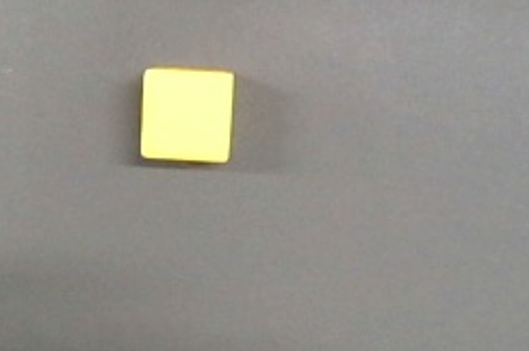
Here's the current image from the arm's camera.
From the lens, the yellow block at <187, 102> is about 0.481 m away.
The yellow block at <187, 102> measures 0.051 m across.
